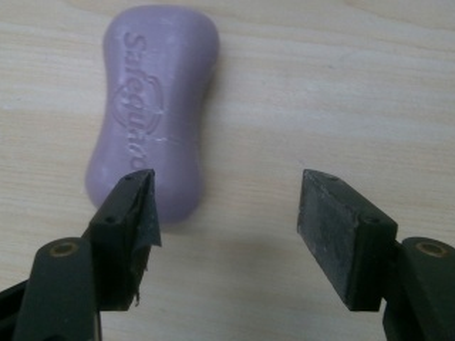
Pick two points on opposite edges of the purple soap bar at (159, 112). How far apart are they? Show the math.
Physical span ≈ 3.9 cm
Opposite edges: (107, 106), (198, 117)
Span in pixels = √((198 − 107)² + (117 − 106)²) = 92 px
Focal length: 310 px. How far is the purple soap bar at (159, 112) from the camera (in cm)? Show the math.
Distance from the camera = focal length × physical span ÷ span in pixels = 310 × 3.9 ÷ 92 = 13.1 cm
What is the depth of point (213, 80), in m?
0.152
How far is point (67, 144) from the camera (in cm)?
16.5
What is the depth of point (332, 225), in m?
0.080
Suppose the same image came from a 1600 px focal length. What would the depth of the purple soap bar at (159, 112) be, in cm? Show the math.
Distance from the camera = focal length × physical span ÷ span in pixels = 1600 × 3.9 ÷ 92 = 67.8 cm
